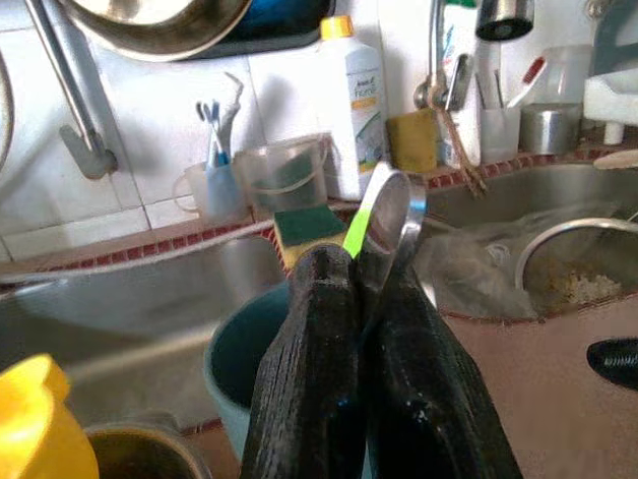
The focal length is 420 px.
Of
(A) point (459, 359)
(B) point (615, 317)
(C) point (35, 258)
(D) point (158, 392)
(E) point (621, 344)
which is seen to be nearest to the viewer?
(A) point (459, 359)

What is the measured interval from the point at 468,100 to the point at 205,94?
36.5 centimetres

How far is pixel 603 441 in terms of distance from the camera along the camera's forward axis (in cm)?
19.0

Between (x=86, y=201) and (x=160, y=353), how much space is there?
229mm

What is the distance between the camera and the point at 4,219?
537 millimetres

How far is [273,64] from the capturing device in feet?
1.834

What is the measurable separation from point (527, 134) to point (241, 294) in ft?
1.637

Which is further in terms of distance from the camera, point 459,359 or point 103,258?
point 103,258

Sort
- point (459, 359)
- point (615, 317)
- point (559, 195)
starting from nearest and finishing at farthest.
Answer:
point (459, 359)
point (615, 317)
point (559, 195)

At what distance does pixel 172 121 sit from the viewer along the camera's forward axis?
547 mm

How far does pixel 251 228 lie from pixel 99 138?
223mm

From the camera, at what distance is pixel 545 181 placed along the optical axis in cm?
61.1

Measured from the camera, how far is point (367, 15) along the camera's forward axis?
56.8cm

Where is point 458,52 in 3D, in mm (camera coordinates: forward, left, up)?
(548, -190, 254)

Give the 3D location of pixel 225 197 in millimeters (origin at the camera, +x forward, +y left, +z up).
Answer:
(536, 123, 55)

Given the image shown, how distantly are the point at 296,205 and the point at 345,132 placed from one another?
116mm

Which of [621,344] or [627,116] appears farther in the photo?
[627,116]

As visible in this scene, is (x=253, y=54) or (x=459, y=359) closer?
(x=459, y=359)

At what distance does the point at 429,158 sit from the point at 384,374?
23.57 inches

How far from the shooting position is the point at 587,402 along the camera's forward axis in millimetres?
210

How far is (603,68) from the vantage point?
60.8cm

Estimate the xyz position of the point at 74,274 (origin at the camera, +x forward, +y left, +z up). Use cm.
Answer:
(49.2, 29.6, -4.2)

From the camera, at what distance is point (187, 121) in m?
0.552
